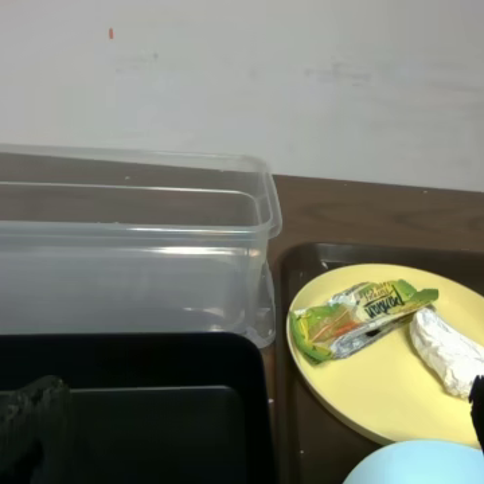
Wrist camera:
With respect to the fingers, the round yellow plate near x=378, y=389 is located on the right.
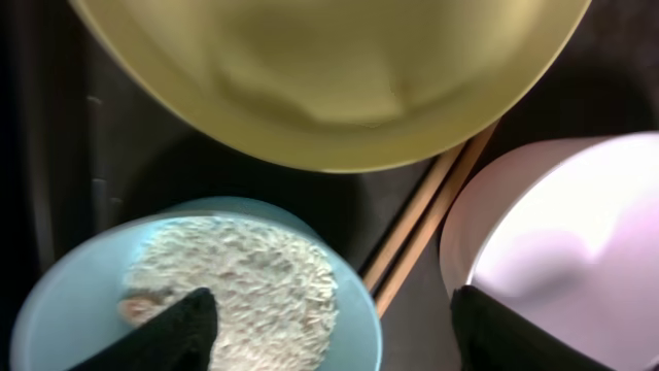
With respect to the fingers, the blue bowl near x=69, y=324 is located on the left.
